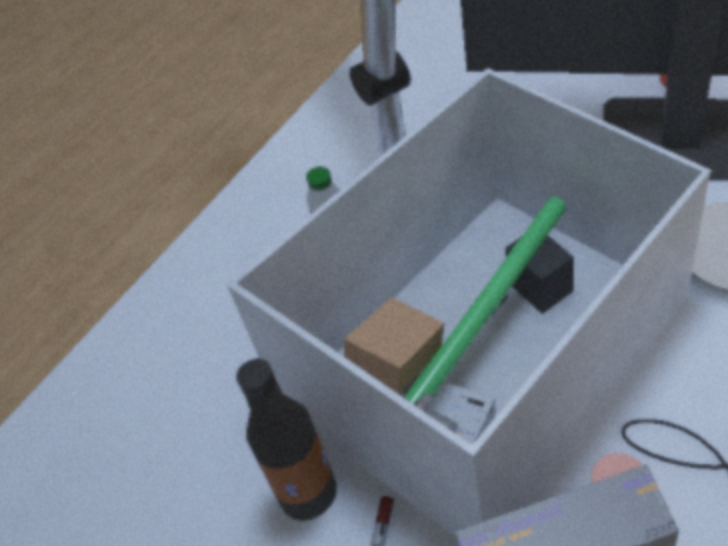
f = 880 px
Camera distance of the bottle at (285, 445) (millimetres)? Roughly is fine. 839 mm
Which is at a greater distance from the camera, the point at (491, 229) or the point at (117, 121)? The point at (117, 121)
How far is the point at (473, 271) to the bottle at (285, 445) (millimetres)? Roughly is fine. 376 mm
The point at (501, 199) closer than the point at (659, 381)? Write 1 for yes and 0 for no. 0
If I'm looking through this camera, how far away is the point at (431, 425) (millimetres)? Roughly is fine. 742 mm
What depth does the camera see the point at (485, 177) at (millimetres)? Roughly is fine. 1132 mm
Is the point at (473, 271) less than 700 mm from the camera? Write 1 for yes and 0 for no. 0
